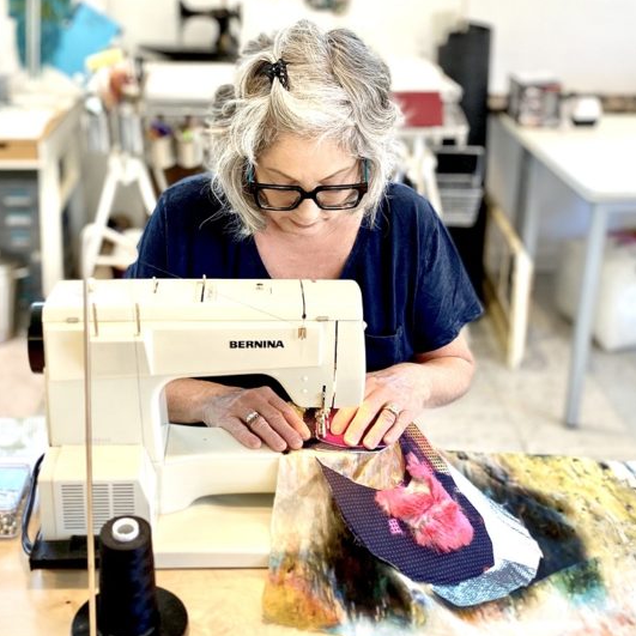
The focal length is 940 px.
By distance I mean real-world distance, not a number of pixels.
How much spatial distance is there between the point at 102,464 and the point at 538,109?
266 cm

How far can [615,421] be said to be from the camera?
115 inches

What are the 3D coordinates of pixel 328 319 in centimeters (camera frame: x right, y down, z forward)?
(1, 0, 117)

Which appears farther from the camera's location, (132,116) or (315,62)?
(132,116)

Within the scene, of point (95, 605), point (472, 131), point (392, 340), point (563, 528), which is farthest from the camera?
point (472, 131)

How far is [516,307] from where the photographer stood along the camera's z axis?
318 cm

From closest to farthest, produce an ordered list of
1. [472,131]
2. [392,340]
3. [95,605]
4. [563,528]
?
[95,605] → [563,528] → [392,340] → [472,131]

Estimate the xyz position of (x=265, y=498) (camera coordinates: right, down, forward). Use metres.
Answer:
(-0.07, 0.23, 1.24)

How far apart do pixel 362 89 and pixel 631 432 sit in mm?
1853

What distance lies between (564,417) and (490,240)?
1.25 m

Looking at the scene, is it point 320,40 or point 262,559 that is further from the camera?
point 320,40

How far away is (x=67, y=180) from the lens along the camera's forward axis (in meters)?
3.45

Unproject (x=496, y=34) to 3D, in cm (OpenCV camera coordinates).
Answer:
(69, -110, 364)

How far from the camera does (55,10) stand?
345 centimetres

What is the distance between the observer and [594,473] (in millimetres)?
1305

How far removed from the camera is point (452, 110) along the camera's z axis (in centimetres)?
322

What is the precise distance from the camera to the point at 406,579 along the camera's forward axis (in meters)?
1.09

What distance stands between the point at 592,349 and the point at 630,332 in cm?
14

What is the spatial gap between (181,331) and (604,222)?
1810mm

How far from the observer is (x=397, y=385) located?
141 centimetres

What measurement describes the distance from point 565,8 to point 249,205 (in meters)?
2.63

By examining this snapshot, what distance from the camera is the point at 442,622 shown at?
41.1 inches
